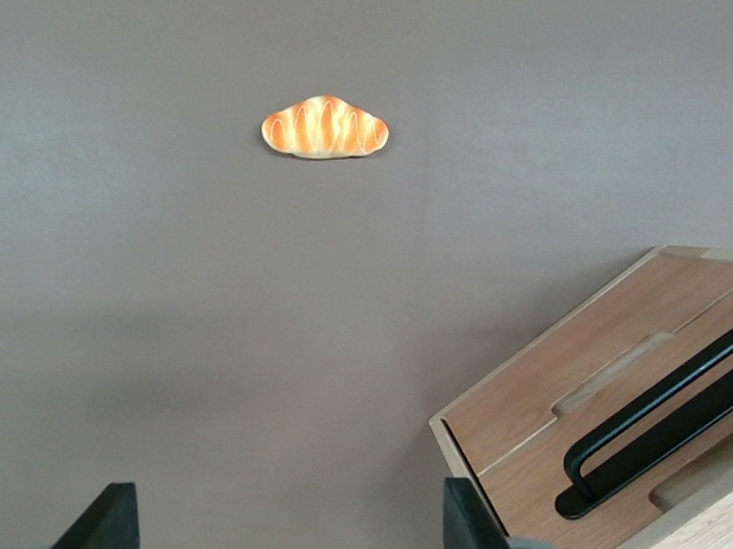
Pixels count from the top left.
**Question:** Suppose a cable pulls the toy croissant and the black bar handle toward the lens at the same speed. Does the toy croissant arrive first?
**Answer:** no

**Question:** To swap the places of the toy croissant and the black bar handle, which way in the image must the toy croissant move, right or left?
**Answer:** right

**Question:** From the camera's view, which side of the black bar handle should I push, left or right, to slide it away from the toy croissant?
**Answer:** left

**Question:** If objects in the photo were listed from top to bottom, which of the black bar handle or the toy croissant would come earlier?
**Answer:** the toy croissant

